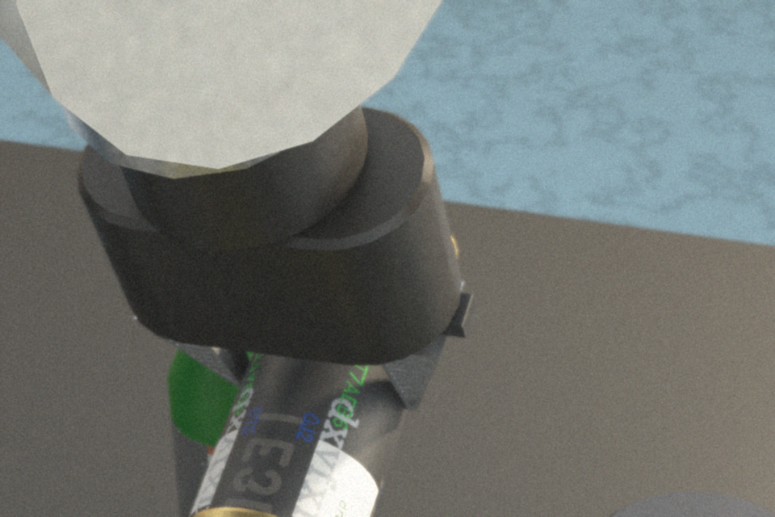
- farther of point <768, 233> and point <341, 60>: Point <768, 233>.
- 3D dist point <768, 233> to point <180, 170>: 2045 millimetres.
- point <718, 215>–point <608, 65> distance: 398 millimetres.
